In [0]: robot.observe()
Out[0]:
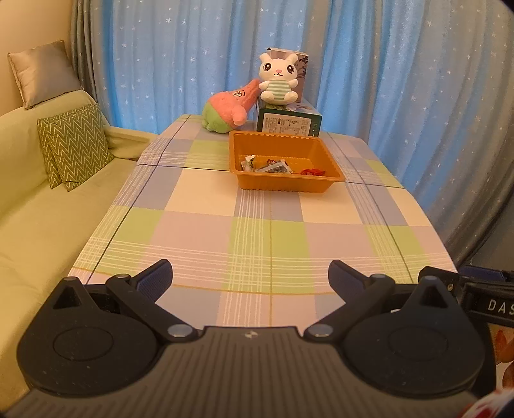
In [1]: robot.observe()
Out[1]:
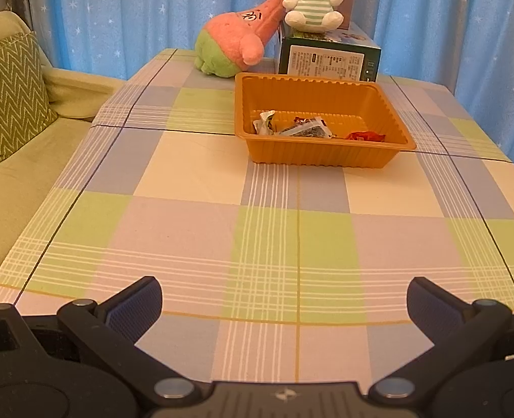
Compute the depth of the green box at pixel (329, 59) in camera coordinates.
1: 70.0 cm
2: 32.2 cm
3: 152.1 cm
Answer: 1: 70.0 cm
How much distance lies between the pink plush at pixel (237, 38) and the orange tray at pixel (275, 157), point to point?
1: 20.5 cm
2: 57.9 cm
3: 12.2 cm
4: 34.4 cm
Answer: 4: 34.4 cm
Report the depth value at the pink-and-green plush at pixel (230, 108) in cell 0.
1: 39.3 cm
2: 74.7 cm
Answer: 2: 74.7 cm
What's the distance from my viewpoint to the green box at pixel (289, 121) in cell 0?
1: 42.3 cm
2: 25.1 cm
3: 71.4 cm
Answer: 3: 71.4 cm
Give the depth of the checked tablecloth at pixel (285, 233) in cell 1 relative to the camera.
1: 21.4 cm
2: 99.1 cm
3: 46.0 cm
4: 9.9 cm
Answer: 3: 46.0 cm
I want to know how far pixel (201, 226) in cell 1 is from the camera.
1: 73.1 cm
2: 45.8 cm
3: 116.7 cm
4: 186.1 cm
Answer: 2: 45.8 cm
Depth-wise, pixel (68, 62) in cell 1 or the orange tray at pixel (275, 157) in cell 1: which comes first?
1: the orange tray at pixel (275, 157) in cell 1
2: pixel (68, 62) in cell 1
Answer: 1: the orange tray at pixel (275, 157) in cell 1
